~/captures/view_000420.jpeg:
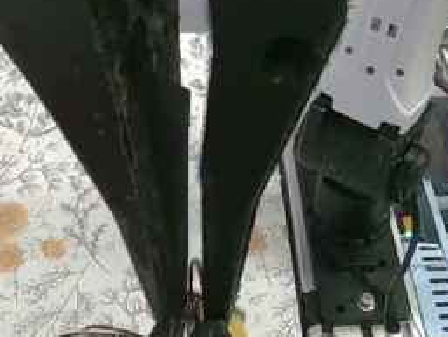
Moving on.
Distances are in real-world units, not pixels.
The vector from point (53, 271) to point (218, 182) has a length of 46 cm.
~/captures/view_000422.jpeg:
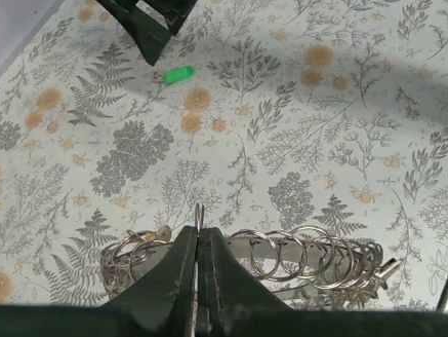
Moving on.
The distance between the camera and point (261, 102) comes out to 55 cm.
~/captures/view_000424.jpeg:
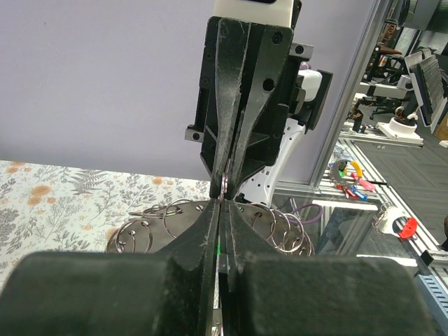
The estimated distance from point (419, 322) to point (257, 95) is 16 cm.
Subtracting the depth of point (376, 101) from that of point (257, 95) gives -103 cm.
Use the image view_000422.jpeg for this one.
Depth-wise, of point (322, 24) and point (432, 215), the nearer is point (432, 215).
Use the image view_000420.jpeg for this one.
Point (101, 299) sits 53 cm from the camera.
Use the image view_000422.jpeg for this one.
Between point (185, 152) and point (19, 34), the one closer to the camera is point (185, 152).
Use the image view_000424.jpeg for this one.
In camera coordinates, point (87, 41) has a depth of 67 cm.
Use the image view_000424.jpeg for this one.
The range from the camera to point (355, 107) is 124 cm.
